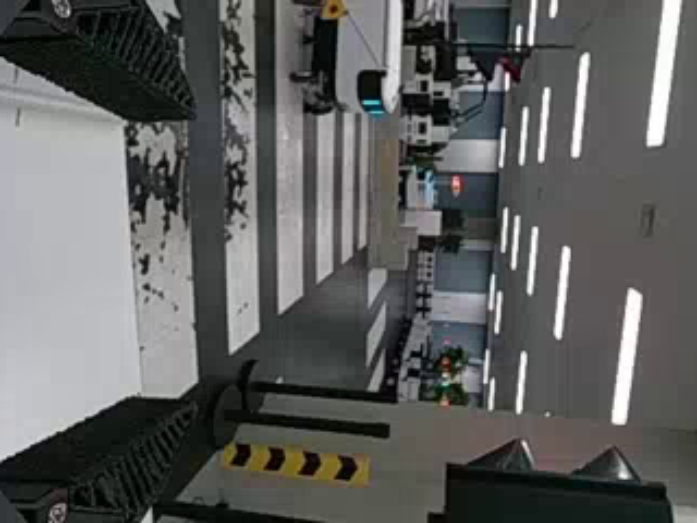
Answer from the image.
<question>How long would a straight line from the spot at pixel (663, 256) to the spot at pixel (40, 177) be?
a. 5.8 m
b. 8.9 m
c. 3.9 m
d. 13.4 m</question>
<answer>c.</answer>
<question>How far does the camera sit from the spot at pixel (221, 330)?
a. 1.1 m
b. 1.7 m
c. 2.5 m
d. 0.8 m</question>
<answer>c.</answer>
<question>In three-dimensional space, how far apart are the spot at pixel (221, 330) and the spot at pixel (214, 123)?
a. 2.1 m
b. 1.0 m</question>
<answer>b.</answer>
<question>What is the distance between the spot at pixel (377, 138) and the spot at pixel (613, 88), measured point to point?
a. 3.2 m
b. 1.8 m
c. 1.0 m
d. 5.8 m</question>
<answer>a.</answer>
<question>I'm trying to tell which is farther from the camera, the spot at pixel (613, 88) or the spot at pixel (569, 275).
a. the spot at pixel (569, 275)
b. the spot at pixel (613, 88)</question>
<answer>a.</answer>
<question>Given the spot at pixel (377, 138) and the spot at pixel (214, 123), return the one farther from the camera.
a. the spot at pixel (377, 138)
b. the spot at pixel (214, 123)</question>
<answer>a.</answer>
<question>Looking at this photo, what's the depth of the spot at pixel (663, 256)?
a. 6.0 m
b. 3.3 m</question>
<answer>b.</answer>
<question>Is the separation between the spot at pixel (40, 177) and the camera under 0.2 m?
a. Yes
b. No</question>
<answer>b.</answer>
